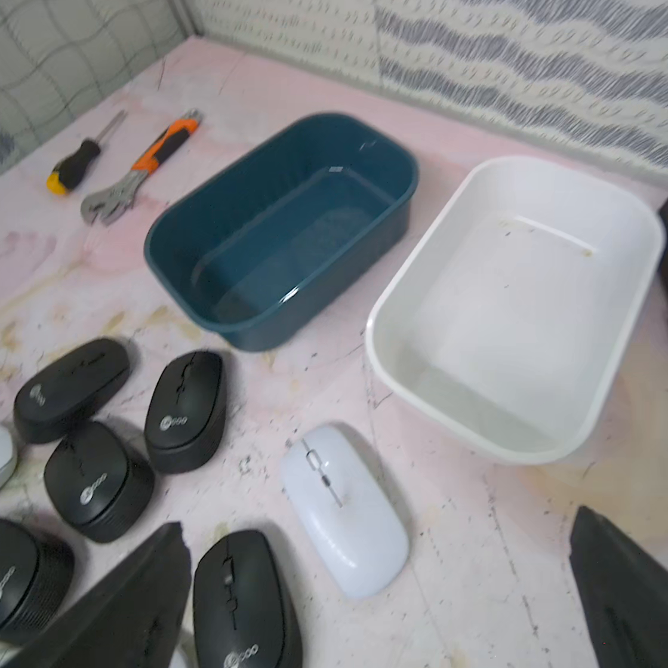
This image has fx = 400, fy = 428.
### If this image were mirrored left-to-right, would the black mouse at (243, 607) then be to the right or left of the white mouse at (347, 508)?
right

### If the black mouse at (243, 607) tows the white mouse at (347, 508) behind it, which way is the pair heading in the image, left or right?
left

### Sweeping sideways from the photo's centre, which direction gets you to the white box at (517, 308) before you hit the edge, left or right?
right

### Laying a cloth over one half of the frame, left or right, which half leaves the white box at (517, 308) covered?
right

